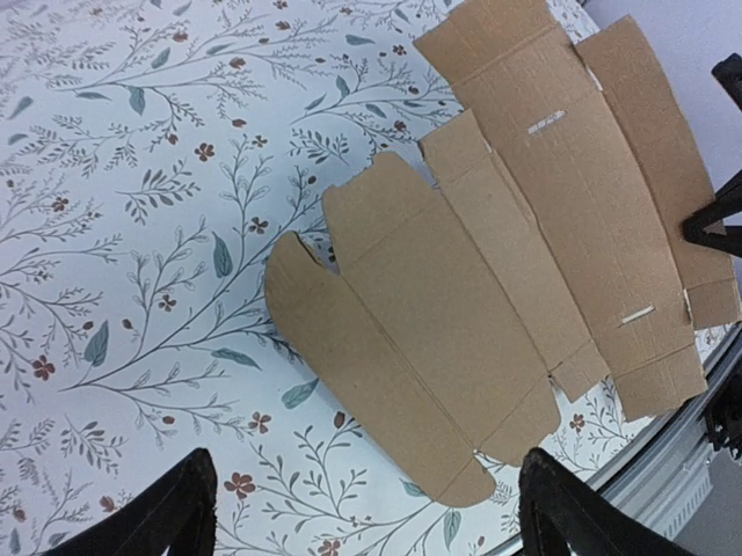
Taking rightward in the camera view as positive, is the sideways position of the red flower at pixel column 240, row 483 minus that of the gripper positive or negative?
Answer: Negative.
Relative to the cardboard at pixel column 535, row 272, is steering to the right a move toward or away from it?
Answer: Toward.
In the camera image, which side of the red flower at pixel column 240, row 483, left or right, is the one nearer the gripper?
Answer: Right.
